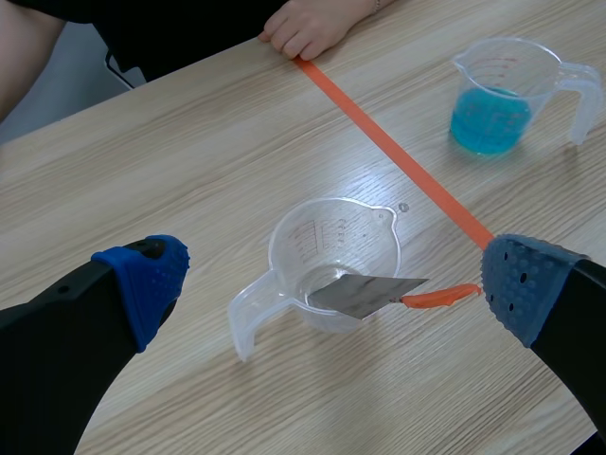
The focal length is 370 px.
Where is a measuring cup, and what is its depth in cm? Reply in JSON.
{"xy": [331, 237], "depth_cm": 31.5}
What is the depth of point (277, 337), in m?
0.32
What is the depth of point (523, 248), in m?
0.09
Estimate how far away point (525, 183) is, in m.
0.39
